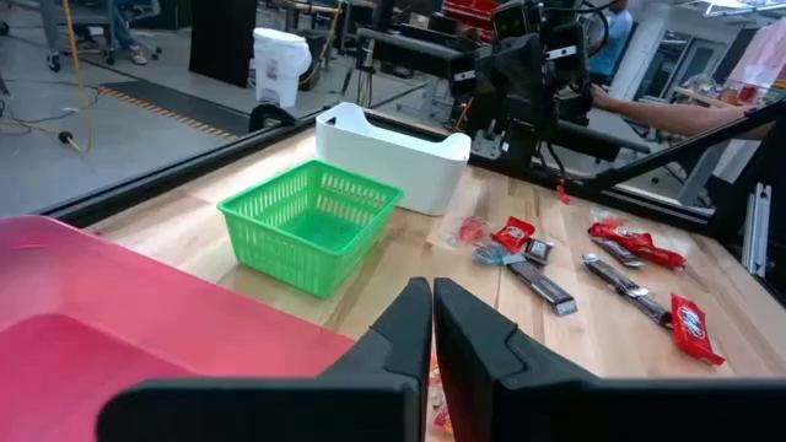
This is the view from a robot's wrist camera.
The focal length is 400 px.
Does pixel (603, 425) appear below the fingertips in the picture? Yes.
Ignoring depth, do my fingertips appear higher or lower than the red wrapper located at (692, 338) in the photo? The fingertips are higher in the photo.
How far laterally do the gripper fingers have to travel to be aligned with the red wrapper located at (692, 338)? 26.9 cm to the right, more or less.
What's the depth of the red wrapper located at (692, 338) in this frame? I'd estimate 37.3 cm.
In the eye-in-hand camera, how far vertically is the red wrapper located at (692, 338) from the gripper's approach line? Target offset 17.3 cm down.
